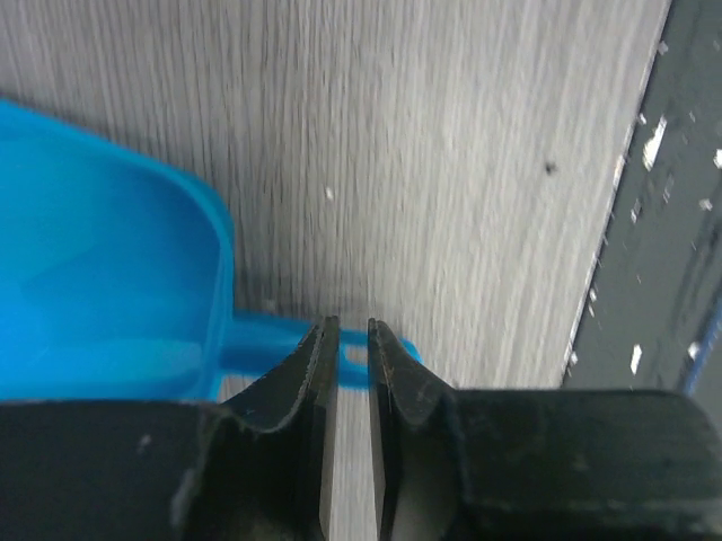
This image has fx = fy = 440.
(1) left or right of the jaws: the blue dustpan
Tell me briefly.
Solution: Compared with the jaws, the blue dustpan is off to the left.
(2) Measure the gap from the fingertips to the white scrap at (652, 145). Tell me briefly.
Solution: Straight-line range from the fingertips to the white scrap at (652, 145): 0.126 metres.
